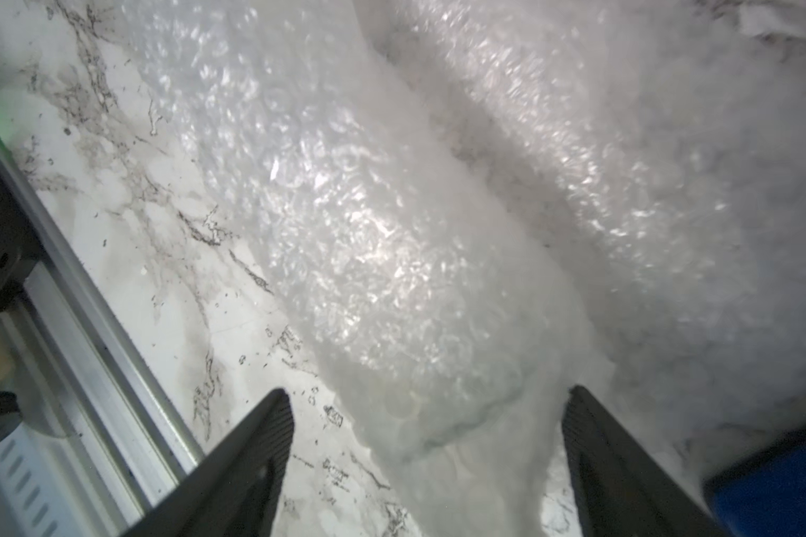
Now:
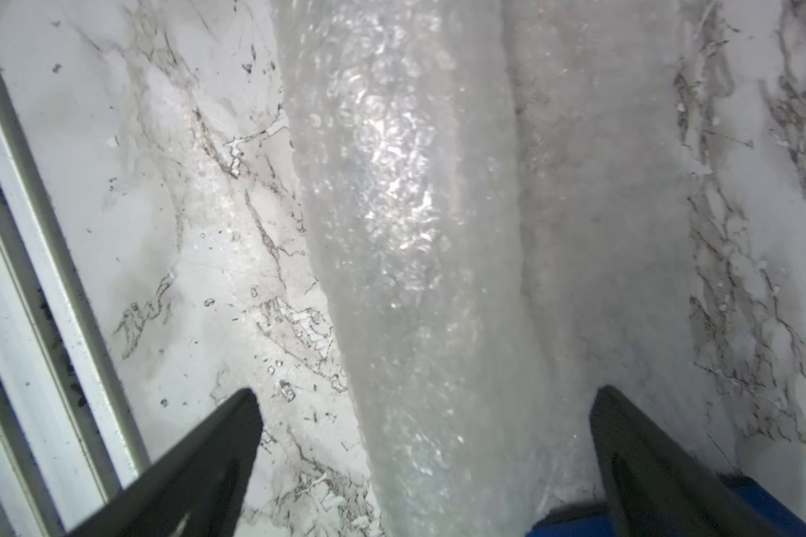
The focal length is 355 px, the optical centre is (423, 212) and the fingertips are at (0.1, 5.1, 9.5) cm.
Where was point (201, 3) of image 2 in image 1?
[156, 140]
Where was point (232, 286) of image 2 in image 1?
[252, 336]
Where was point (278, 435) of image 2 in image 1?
[344, 466]
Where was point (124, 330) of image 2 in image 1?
[198, 415]
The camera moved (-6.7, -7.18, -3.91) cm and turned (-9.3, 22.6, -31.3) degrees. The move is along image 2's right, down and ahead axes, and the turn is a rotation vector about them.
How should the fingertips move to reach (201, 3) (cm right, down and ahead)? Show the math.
Match in image 1: (156, 140)
Lens distortion: small
Without the rotation = (156, 140) rotated by (9.3, -22.6, 31.3) degrees = (-53, -251)
Disparity in x = -53 - 201 = -254 px
Pixels from centre = -53 - 423 = -476 px
Depth = (focal length * move right - pixels from centre * move ahead) / disparity = (355 * (-6.7) - (-476) * (-3.91)) / (-254) = (-2378.5 - 1861.16) / (-254) = -4239.66 / (-254) = 16.7 cm
Right of the camera ~ -10.4 cm
Down from the camera ~ -9.2 cm
Offset = (right, down, depth) - fingertips = (-10.4, -9.2, 16.7) - (0.1, 5.1, 9.5) = (-10.5, -14.3, 7.2) cm
Is that point where the fingertips would close? no
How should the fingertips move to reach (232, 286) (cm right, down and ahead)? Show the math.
Match in image 1: (252, 336)
Lens distortion: small
Without the rotation = (252, 336) rotated by (9.3, -22.6, 31.3) degrees = (-5, 122)
Disparity in x = -5 - 232 = -237 px
Pixels from centre = -5 - 423 = -428 px
Depth = (focal length * move right - pixels from centre * move ahead) / disparity = (355 * (-6.7) - (-428) * (-3.91)) / (-237) = (-2378.5 - 1673.48) / (-237) = -4051.98 / (-237) = 17.1 cm
Right of the camera ~ -9.2 cm
Down from the camera ~ 3.3 cm
Offset = (right, down, depth) - fingertips = (-9.2, 3.3, 17.1) - (0.1, 5.1, 9.5) = (-9.3, -1.8, 7.6) cm
Is that point where the fingertips would close? no
